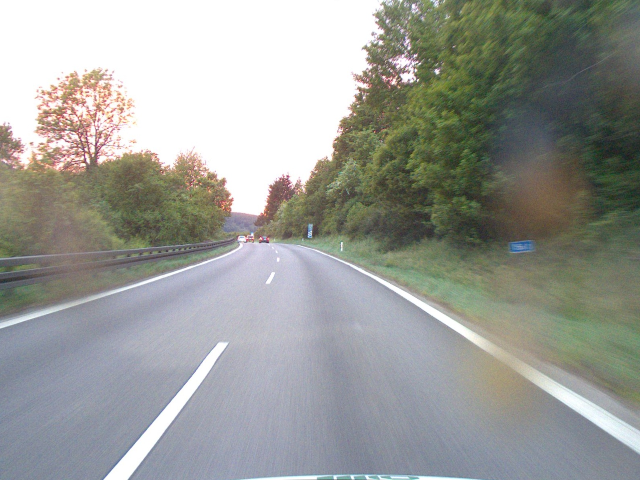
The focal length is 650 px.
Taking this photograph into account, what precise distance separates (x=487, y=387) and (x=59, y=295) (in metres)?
11.5

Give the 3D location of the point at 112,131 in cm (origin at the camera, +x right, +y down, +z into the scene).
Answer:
(-2010, -1005, 6305)

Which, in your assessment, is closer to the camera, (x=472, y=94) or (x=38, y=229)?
(x=472, y=94)

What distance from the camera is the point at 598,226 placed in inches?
690

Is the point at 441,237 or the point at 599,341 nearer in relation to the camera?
the point at 599,341

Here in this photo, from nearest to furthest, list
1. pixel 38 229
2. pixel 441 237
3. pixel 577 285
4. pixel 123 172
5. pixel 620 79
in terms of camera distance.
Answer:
pixel 577 285
pixel 620 79
pixel 441 237
pixel 38 229
pixel 123 172

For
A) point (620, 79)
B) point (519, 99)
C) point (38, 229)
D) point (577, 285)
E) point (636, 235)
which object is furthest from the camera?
point (38, 229)

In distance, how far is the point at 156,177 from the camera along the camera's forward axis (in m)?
61.5

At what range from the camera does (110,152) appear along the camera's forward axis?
62.5 metres

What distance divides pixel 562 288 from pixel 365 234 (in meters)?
46.1

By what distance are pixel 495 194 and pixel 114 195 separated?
41058mm

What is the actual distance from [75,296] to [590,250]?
1340cm

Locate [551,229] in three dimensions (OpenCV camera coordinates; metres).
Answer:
(8.29, -0.38, 22.93)

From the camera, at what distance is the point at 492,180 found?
77.1 ft

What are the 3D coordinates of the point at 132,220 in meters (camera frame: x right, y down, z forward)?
(-16.14, -1.61, 55.95)

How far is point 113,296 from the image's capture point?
15958 mm

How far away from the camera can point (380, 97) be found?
141 feet

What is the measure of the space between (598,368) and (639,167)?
12.4 metres

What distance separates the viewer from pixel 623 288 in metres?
12.6

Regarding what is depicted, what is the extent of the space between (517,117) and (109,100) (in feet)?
173

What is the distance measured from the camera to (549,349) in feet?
28.4

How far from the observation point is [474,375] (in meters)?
7.12

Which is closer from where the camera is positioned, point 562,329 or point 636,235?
point 562,329
